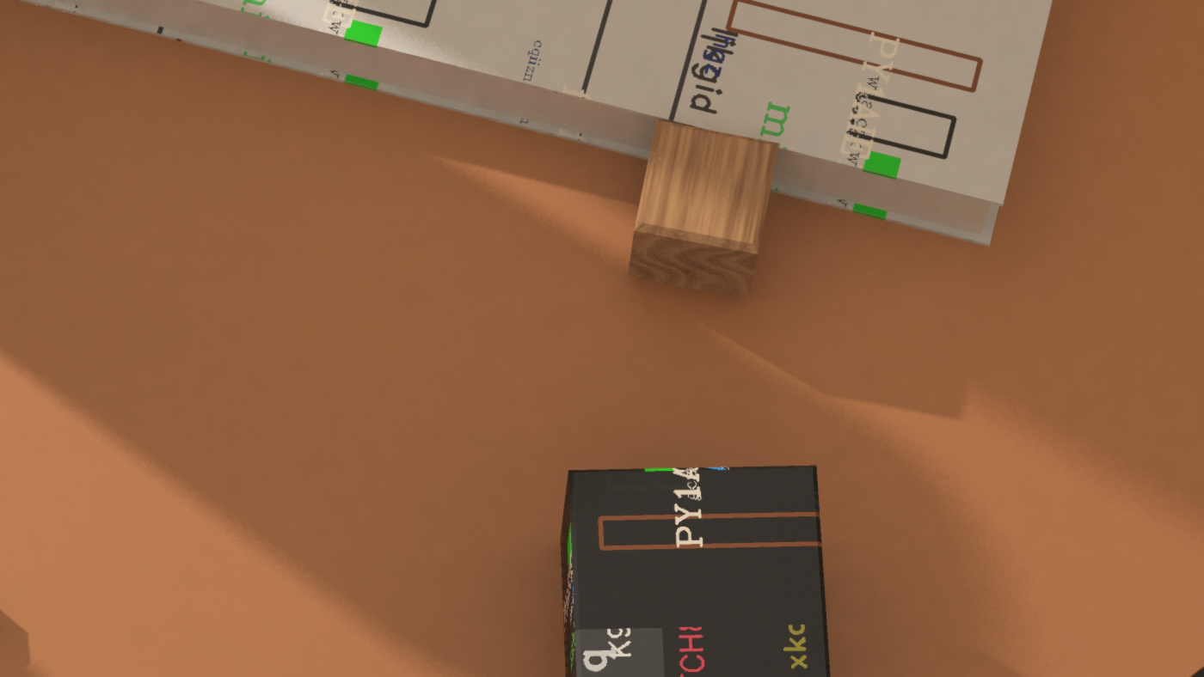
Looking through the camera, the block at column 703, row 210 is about 0.742 m away.
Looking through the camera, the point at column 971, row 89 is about 0.759 m away.
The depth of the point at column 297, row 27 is 0.758 m.
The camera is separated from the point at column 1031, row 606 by 0.739 m.
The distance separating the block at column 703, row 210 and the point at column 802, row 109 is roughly 0.030 m.
